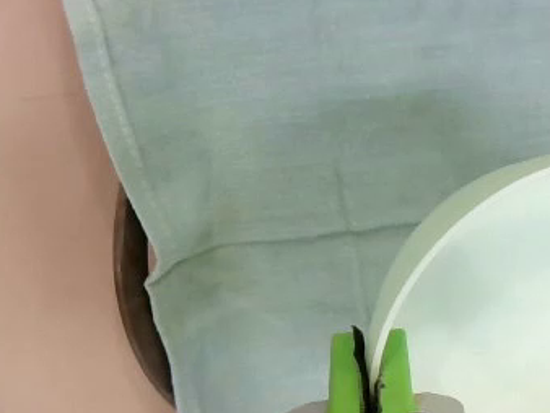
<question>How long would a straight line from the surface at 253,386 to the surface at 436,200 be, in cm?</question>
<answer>11.1cm</answer>
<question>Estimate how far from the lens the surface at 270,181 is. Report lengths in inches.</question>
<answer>8.7in</answer>
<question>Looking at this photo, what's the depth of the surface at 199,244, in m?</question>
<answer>0.224m</answer>
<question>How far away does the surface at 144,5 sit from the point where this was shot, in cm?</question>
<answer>18.4cm</answer>
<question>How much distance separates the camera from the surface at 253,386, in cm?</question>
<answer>24.8cm</answer>
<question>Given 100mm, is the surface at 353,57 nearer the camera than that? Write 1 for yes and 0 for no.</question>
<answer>0</answer>
